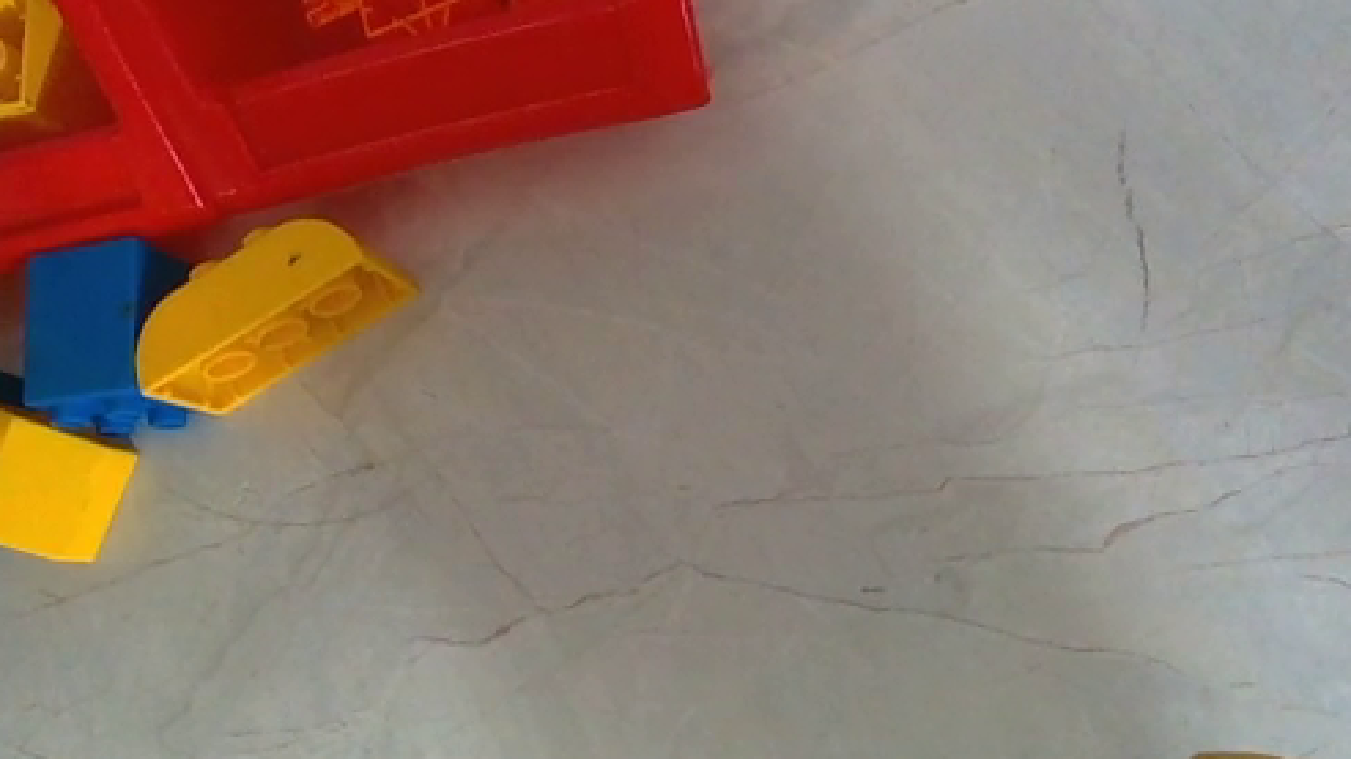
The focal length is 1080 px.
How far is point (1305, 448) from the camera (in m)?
0.218
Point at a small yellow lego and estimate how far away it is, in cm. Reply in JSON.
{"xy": [34, 491], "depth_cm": 26.9}
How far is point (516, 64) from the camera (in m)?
0.231
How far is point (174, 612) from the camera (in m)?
0.277
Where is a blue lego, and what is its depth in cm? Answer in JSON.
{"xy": [89, 294], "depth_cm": 26.1}
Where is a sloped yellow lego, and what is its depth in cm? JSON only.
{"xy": [258, 313], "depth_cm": 24.9}
